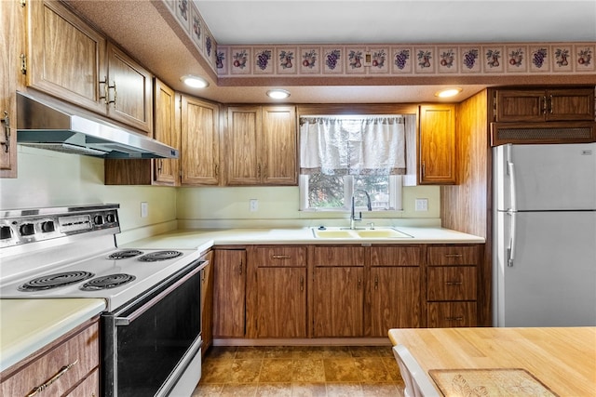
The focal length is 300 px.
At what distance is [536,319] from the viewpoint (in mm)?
2092

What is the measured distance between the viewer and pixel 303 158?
2.75 meters

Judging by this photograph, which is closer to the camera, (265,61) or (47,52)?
(47,52)

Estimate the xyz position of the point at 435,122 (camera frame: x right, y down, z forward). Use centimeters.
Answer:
(118, -66, 259)

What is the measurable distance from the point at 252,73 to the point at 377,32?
0.90 m

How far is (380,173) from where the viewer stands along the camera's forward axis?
2750mm

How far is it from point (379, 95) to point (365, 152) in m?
0.53

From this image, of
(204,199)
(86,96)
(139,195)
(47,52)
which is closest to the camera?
(47,52)

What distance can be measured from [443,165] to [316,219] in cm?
123

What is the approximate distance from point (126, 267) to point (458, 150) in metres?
2.60

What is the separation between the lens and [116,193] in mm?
2000

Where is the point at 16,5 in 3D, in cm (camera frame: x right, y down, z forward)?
(-97, -66, 103)

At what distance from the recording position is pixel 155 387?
1294 millimetres

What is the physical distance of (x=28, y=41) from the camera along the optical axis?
1067 mm

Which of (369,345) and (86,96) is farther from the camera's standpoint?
(369,345)

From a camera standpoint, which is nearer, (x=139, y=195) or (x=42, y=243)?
(x=42, y=243)

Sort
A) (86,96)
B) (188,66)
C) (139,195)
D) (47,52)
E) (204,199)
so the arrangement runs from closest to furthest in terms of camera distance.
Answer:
(47,52) < (86,96) < (188,66) < (139,195) < (204,199)

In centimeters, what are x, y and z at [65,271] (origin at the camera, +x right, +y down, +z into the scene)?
(-108, 34, 139)

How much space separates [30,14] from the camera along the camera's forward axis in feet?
3.53

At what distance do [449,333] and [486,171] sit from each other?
1.66 m

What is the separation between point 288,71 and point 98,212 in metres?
1.54

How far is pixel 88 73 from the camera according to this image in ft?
4.52

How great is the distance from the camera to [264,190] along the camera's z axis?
290cm
